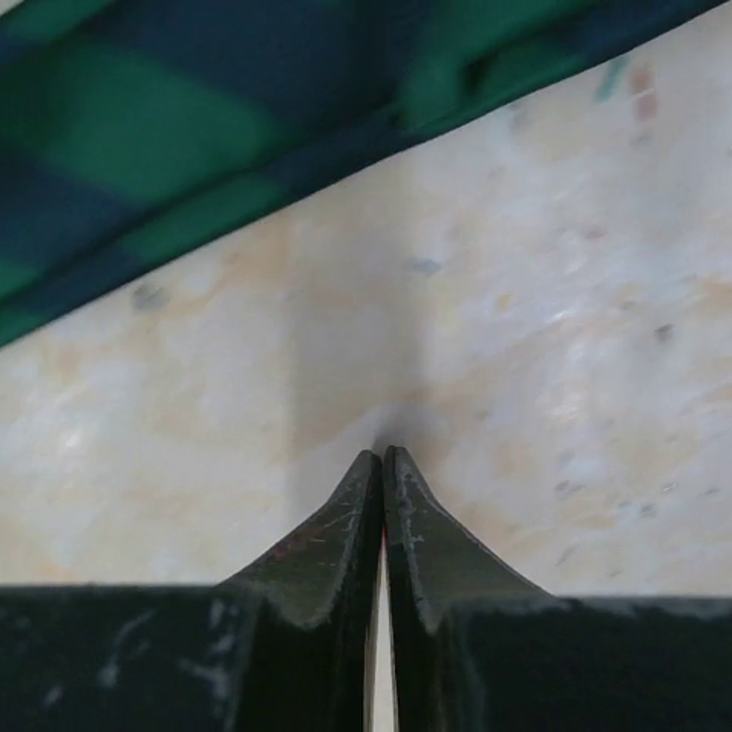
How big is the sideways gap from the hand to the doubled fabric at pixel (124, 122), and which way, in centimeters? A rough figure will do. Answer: left by 5
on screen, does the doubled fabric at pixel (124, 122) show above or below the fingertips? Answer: above
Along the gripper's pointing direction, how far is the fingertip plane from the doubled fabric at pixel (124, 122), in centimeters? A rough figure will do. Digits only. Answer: 4
